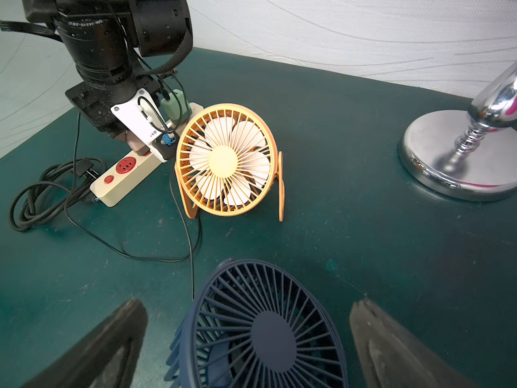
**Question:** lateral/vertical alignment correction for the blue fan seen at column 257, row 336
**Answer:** Go 0.010 meters right and 0.071 meters down.

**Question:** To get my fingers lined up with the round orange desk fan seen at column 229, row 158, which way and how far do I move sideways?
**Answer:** Close to 0.018 meters left.

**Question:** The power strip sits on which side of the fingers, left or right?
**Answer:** left

